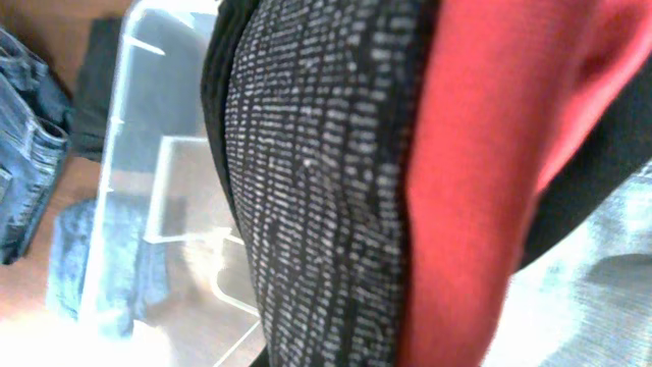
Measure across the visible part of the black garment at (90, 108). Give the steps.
Real size ≈ 17.5 cm
Opposite edges: (83, 156), (103, 20)
Size in the image = √((103 - 83)² + (156 - 20)²) = 137 px
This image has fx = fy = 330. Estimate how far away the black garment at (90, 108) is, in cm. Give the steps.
Distance from the camera = focal length × real size / size in the image = 330 × 17.5 / 137 = 42.2 cm
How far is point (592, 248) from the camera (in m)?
0.206
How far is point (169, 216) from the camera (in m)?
0.296
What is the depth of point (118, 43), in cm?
39.1
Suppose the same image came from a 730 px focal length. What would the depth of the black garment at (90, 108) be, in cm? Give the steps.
Distance from the camera = focal length × real size / size in the image = 730 × 17.5 / 137 = 93.2 cm
